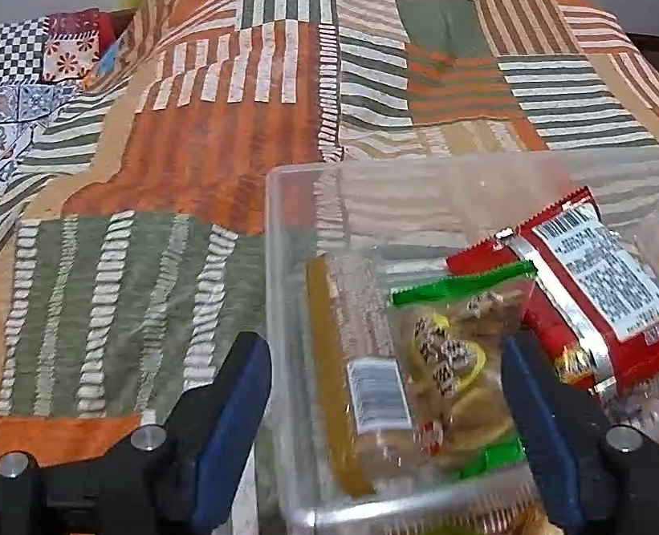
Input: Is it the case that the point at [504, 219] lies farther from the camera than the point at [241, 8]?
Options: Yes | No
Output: No
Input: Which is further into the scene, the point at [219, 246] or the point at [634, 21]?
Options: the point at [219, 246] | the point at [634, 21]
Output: the point at [634, 21]
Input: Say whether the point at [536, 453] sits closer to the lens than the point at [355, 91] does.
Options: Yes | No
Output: Yes
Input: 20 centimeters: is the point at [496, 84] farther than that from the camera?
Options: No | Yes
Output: Yes
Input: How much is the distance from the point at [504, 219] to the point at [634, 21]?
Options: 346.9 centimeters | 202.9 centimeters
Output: 202.9 centimeters
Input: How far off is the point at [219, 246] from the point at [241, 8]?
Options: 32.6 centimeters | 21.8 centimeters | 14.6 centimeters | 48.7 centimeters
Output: 32.6 centimeters
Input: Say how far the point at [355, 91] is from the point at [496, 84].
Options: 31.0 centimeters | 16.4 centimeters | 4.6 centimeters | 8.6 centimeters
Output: 16.4 centimeters
